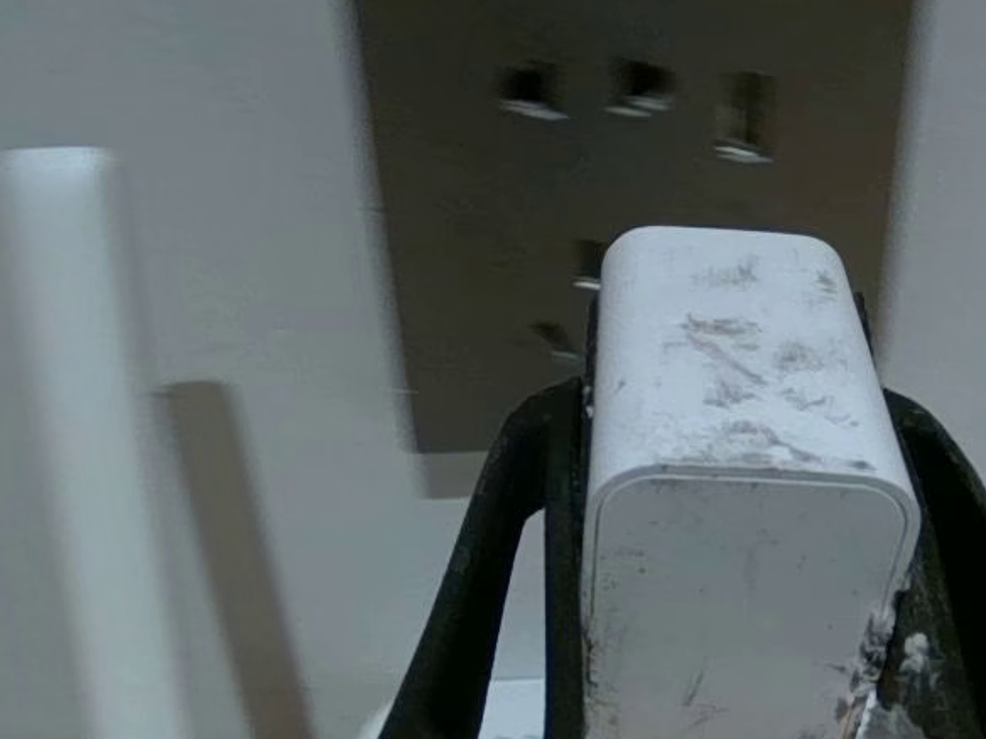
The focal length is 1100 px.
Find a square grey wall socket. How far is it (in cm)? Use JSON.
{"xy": [625, 76], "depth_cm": 17.0}
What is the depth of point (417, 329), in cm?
19.1
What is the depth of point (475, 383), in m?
0.199
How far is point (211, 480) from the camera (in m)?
0.211
